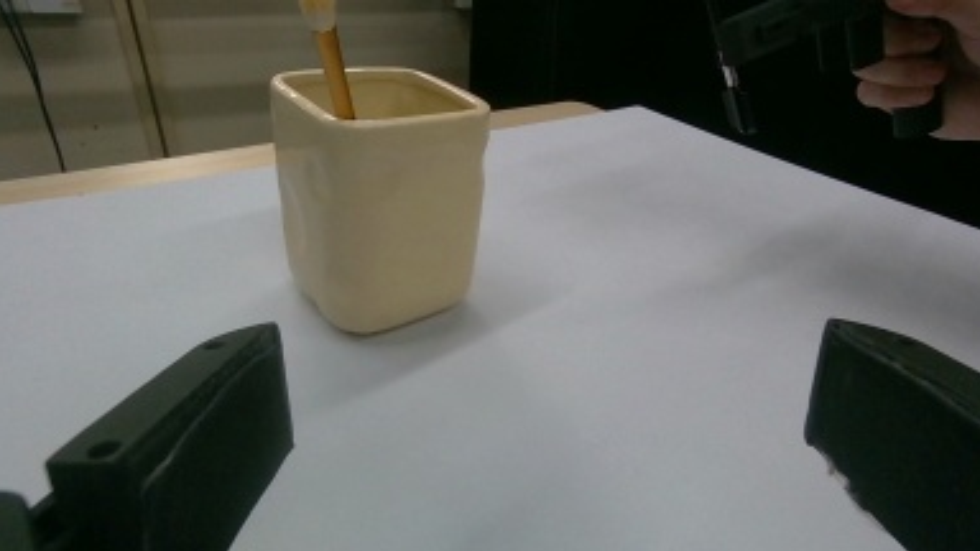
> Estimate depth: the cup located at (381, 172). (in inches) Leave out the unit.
8.9
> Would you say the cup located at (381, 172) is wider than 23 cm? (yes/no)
no
